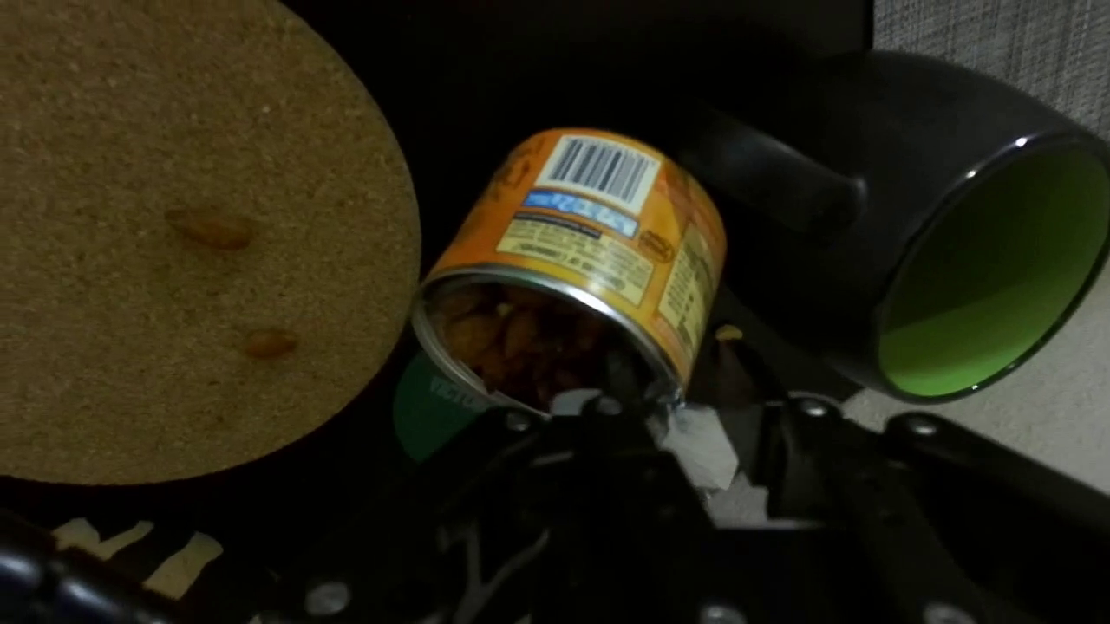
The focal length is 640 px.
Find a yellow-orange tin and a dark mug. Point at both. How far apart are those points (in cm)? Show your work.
Yellow-orange tin: at (591, 226), depth ≈ 16.4 cm
Dark mug: at (911, 189), depth ≈ 16.5 cm
Difference across the image ≈ 8.4 cm
Depth difference = 16.5 − 16.4 = 0.1 cm
Distance = √(difference across the image² + depth difference²) = √(8.4² + 0.1²) = 8.4 cm
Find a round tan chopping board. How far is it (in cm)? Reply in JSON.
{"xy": [186, 107], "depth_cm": 17.6}
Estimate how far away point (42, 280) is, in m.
0.18
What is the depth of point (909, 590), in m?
0.07
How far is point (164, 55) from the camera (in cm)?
16.8
